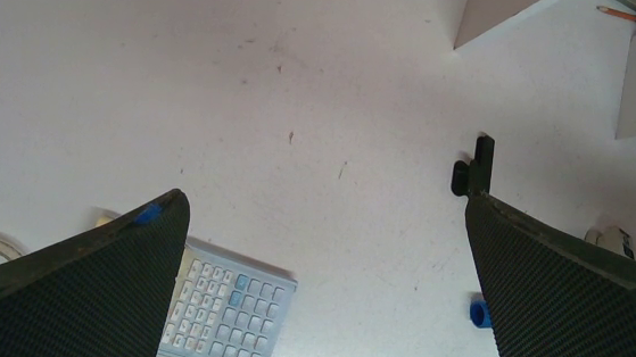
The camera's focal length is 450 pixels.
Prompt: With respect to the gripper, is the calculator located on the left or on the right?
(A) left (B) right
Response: (A)

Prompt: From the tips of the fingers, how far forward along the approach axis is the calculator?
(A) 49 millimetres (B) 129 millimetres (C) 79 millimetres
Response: (A)

